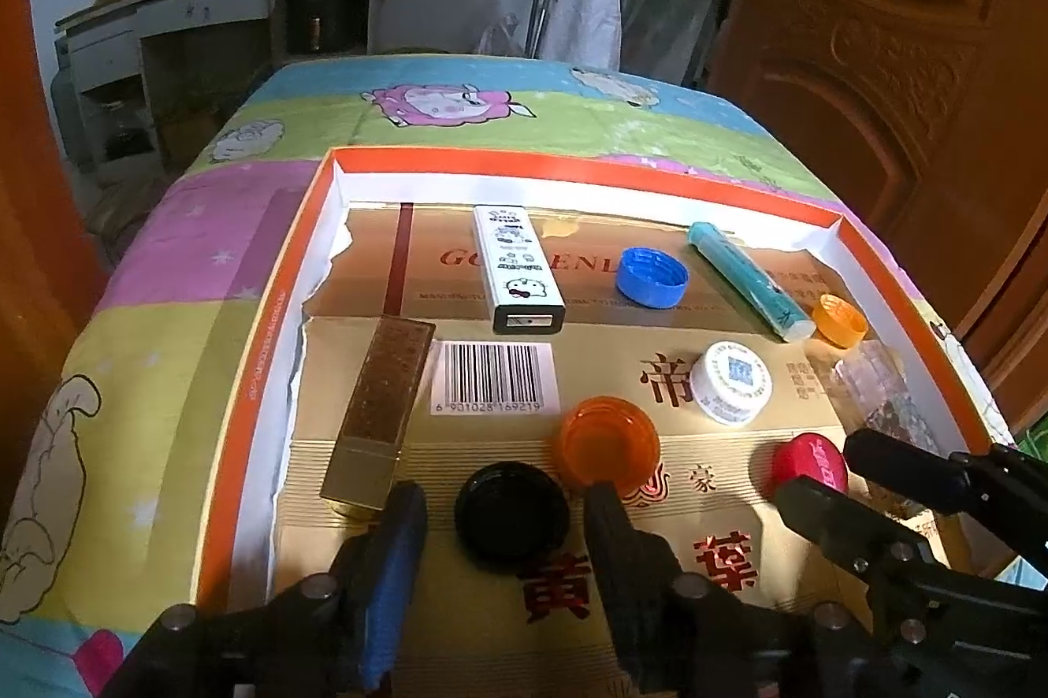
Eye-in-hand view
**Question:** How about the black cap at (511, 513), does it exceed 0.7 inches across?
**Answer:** yes

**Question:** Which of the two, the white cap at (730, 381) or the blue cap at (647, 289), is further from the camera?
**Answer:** the blue cap

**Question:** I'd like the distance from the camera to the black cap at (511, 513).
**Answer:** 5.0 inches

